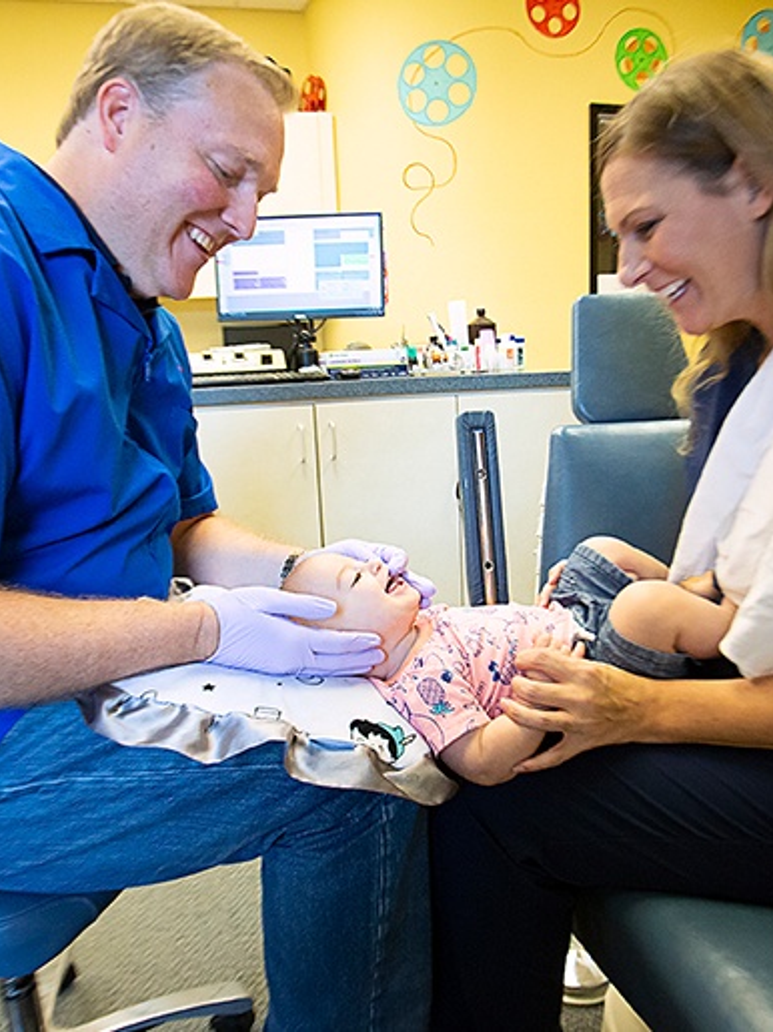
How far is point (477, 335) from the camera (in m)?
2.885
